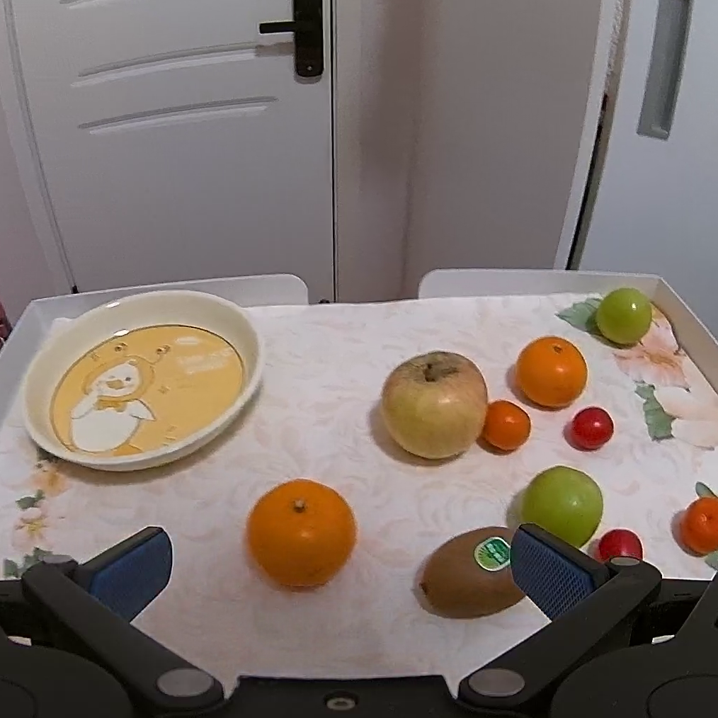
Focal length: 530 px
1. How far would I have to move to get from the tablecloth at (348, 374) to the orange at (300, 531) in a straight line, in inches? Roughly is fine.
approx. 7 inches
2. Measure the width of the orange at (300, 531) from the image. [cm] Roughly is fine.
approx. 6 centimetres
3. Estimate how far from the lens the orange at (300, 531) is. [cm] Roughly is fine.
approx. 27 centimetres
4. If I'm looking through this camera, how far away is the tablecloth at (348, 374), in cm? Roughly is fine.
approx. 42 centimetres
